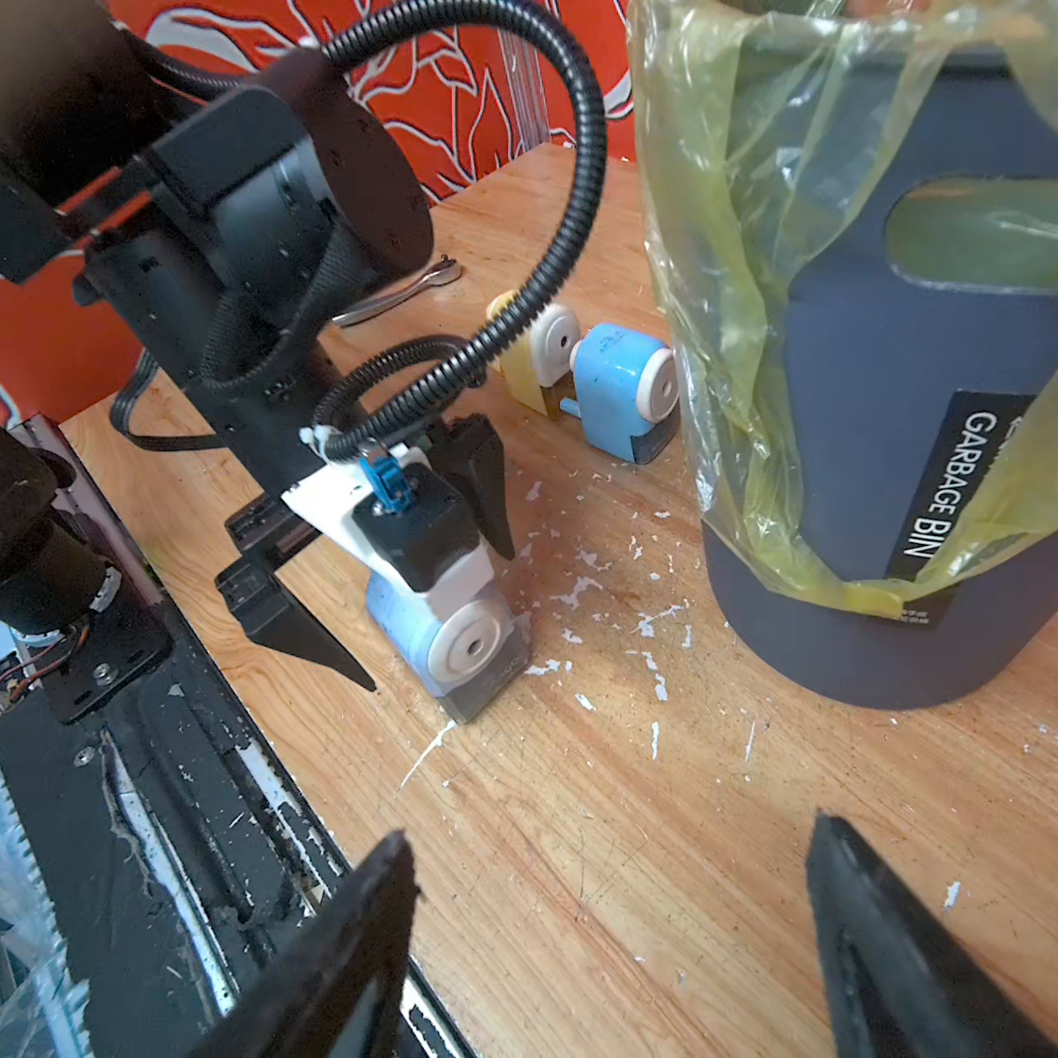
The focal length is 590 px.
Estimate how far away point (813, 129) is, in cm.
12.7
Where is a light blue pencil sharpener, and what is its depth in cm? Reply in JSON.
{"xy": [622, 406], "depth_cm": 42.2}
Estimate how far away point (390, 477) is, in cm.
21.0
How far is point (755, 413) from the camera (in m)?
0.20
